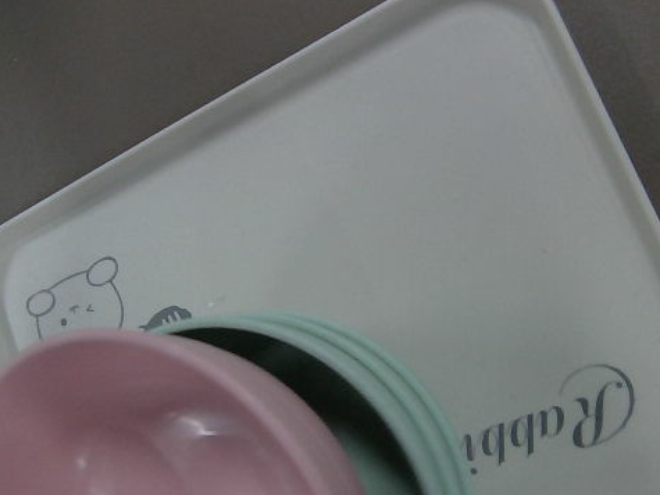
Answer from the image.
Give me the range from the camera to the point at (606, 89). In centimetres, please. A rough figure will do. I'd estimate 24 centimetres.
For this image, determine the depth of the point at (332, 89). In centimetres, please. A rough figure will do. 27 centimetres or so.
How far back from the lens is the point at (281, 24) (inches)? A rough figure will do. Depth: 11 inches.
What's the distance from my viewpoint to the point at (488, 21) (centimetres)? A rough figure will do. 25 centimetres.
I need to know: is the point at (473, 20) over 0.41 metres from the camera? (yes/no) No
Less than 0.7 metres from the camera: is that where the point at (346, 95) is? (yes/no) Yes
